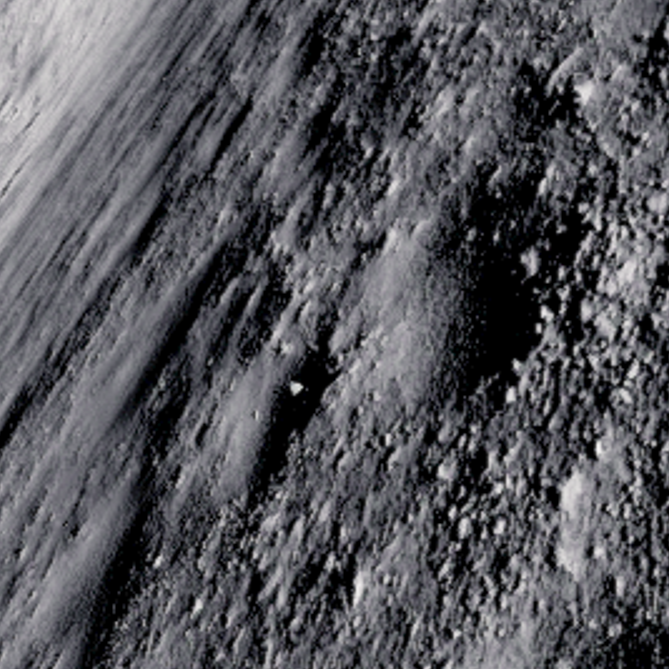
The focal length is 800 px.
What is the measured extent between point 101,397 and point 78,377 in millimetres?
906

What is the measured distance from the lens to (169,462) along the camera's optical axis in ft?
12.6

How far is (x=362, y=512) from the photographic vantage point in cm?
240

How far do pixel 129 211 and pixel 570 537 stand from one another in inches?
286

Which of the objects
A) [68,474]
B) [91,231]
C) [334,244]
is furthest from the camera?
[91,231]

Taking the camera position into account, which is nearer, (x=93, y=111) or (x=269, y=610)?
(x=269, y=610)

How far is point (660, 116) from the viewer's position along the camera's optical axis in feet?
7.43

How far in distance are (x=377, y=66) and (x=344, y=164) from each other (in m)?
0.82

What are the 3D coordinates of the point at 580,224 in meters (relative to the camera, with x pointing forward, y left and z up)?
(2.29, -0.73, 0.32)

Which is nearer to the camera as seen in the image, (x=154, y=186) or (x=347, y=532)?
(x=347, y=532)

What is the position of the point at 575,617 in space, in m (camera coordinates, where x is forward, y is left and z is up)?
(1.59, -0.50, -0.59)

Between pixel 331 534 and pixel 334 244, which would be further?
pixel 334 244

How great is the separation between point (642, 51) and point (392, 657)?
2.00 m

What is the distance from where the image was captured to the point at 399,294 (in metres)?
2.95

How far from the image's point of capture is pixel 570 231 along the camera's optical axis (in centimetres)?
231

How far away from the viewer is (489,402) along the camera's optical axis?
2.19 meters

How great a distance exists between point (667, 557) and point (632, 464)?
24cm

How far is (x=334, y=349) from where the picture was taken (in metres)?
3.13

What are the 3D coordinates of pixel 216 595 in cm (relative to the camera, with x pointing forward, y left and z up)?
(282, 39, -91)

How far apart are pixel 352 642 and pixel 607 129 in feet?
5.59

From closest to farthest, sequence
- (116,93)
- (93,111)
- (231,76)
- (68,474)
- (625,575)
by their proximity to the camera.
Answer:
(625,575) → (68,474) → (231,76) → (116,93) → (93,111)

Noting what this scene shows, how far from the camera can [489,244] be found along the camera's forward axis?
2.63 metres

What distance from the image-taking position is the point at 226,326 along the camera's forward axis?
4.25 metres
